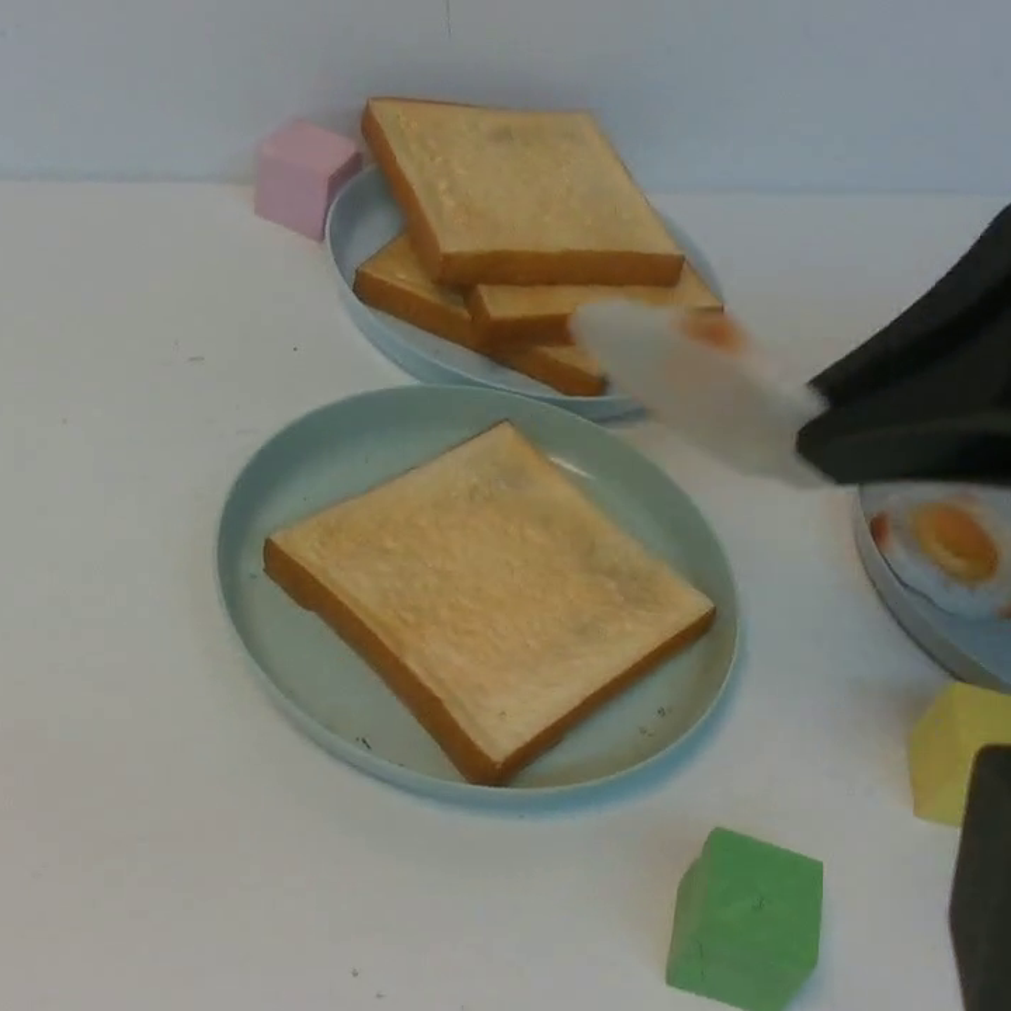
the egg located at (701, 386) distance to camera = 33.5 cm
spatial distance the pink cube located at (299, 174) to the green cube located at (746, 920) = 37.3 cm
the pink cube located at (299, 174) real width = 3.8 cm
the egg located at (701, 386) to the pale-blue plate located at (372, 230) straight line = 28.5 cm
